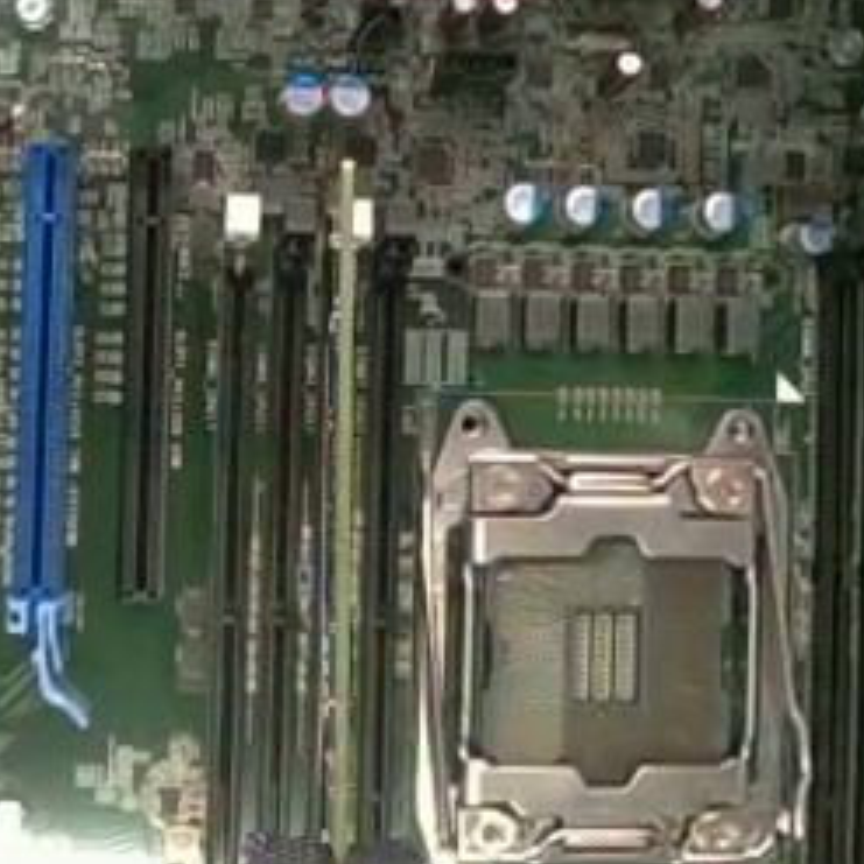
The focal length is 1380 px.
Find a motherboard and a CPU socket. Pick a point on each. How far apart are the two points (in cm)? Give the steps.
Motherboard: at (106, 421), depth ≈ 27.8 cm
CPU socket: at (610, 718), depth ≈ 28.0 cm
Gap across the image ≈ 11.9 cm
Depth gap = 28.0 - 27.8 = 0.2 cm
Distance = √(gap across the image² + depth gap²) = √(11.9² + 0.2²) = 11.9 cm
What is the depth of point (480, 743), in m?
0.278
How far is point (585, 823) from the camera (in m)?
0.277
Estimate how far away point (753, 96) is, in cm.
28.8
